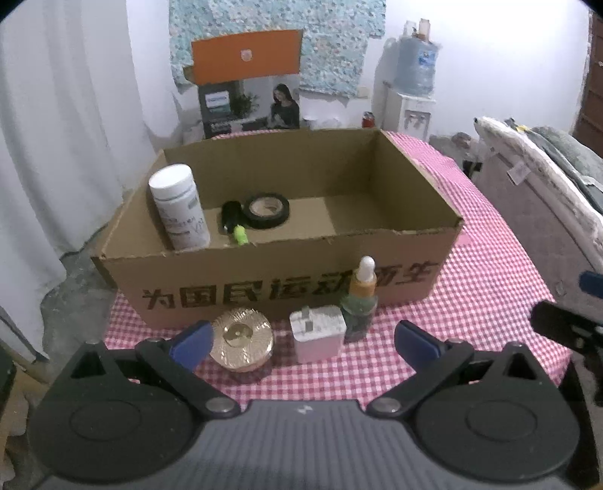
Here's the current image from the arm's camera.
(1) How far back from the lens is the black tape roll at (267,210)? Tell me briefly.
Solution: It's 40.0 centimetres away.
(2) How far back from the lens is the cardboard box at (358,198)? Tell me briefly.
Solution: It's 42.7 centimetres away.
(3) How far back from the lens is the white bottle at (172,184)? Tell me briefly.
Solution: It's 27.1 centimetres away.
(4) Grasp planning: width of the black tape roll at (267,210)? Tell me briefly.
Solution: Somewhere near 6.3 centimetres.
